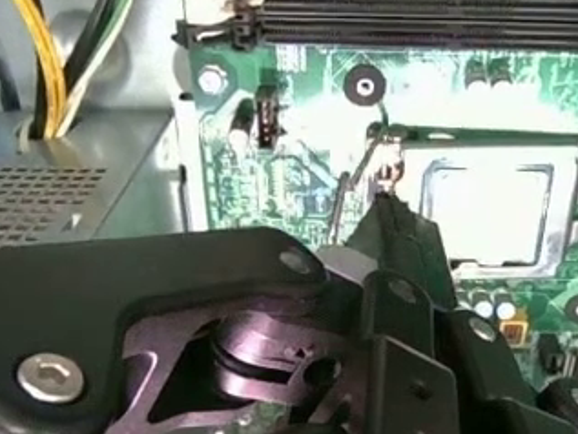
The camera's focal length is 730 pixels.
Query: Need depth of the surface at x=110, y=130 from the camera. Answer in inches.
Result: about 8.6 in
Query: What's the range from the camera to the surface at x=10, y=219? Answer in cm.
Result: about 17.3 cm
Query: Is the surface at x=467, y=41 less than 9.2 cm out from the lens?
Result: no
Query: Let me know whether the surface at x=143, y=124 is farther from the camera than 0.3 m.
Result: no
